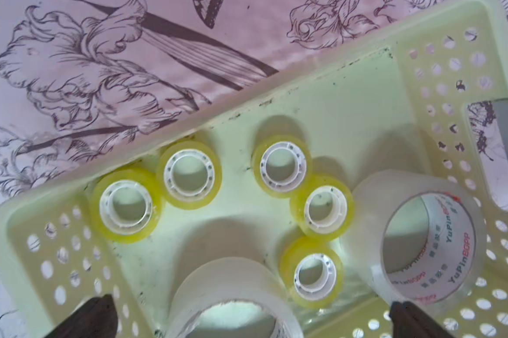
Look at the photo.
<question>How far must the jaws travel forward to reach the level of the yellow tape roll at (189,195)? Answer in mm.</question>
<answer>112 mm.</answer>
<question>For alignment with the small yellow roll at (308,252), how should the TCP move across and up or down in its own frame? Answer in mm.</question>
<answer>Right: 44 mm and down: 82 mm.</answer>
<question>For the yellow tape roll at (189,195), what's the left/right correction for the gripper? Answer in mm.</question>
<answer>Left: 45 mm.</answer>
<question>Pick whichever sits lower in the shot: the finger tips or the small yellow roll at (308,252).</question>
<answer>The finger tips.</answer>
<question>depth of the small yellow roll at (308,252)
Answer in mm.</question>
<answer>228 mm.</answer>
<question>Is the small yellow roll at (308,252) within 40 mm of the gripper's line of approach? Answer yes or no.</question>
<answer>No.</answer>
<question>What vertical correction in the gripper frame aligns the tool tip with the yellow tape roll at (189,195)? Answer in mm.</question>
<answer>Down: 35 mm.</answer>
